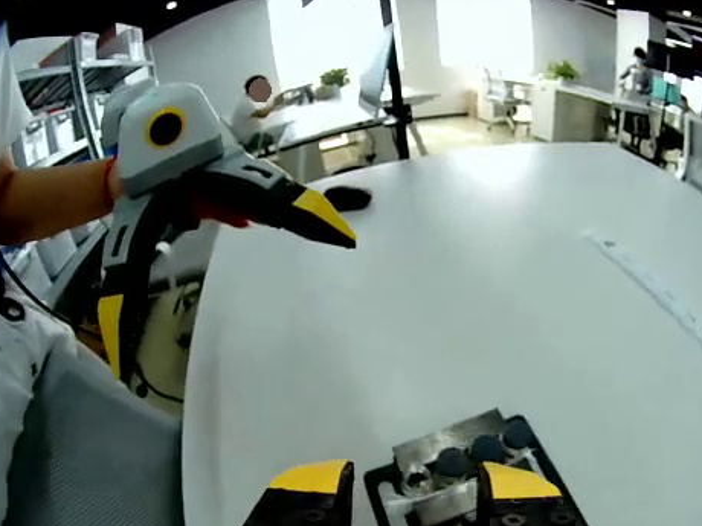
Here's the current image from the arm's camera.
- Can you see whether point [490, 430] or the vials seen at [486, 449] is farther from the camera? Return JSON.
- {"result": "point [490, 430]"}
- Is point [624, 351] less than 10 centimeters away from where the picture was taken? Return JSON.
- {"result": false}
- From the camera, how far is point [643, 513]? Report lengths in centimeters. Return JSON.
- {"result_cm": 10.6}
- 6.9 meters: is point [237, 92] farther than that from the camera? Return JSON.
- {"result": false}
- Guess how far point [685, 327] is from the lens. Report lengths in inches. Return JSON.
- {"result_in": 8.6}
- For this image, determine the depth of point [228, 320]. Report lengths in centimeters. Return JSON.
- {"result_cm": 39.5}
